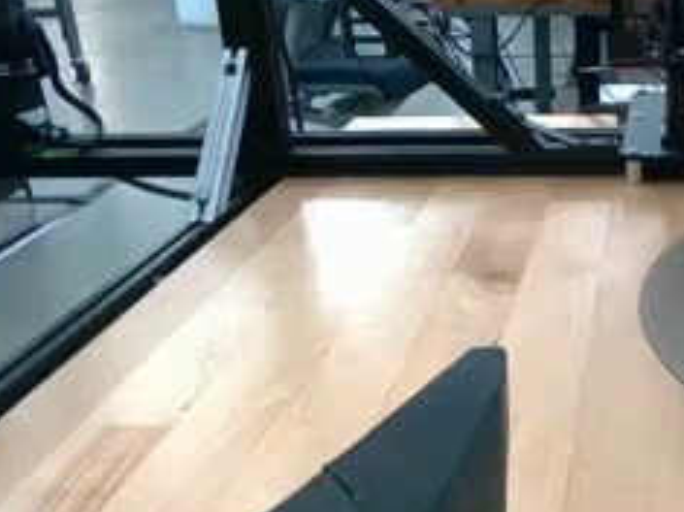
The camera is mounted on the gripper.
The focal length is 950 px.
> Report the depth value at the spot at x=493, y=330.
51.4 centimetres
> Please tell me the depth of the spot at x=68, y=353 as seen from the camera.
55.9 centimetres
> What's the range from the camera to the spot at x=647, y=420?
40.9 centimetres
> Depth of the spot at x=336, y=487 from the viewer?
7.4 centimetres
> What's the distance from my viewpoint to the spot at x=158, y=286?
63.5 centimetres
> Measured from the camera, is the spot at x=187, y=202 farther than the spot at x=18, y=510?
Yes
